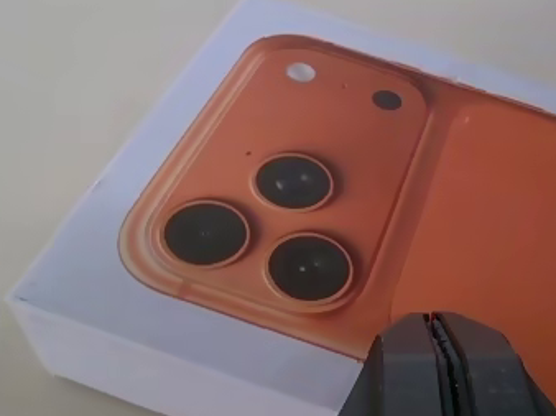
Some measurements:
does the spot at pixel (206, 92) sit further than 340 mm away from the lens no
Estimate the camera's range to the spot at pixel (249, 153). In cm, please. 13.3
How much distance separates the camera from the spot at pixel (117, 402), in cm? 12.9
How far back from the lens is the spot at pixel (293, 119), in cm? 14.1
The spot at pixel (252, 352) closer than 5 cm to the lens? no
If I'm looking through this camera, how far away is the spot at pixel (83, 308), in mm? 109
